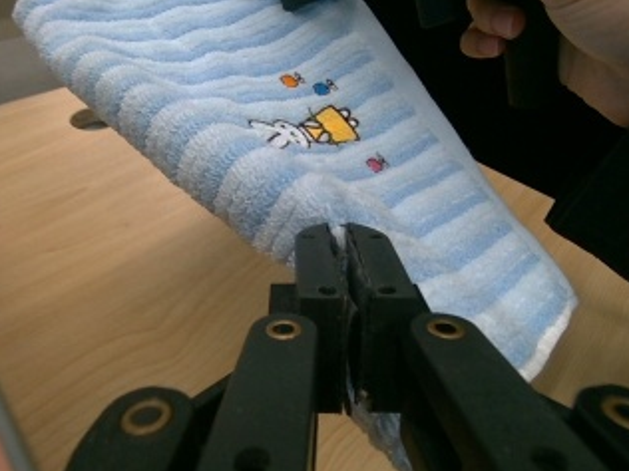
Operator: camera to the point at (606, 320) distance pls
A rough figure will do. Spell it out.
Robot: thirty-two centimetres
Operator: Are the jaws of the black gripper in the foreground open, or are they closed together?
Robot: Closed together
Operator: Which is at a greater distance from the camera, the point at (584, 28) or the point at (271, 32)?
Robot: the point at (271, 32)
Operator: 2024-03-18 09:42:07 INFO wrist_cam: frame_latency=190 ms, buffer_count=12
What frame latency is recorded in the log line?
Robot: The recorded frame latency is 190 ms.
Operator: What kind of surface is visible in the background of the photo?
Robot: A light brown surface with a wood-grain appearance is visible.
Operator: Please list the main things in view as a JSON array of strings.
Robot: ["striped towel", "black gripper", "wood-grain desk", "human hand"]
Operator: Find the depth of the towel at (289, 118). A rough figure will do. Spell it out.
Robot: nineteen centimetres
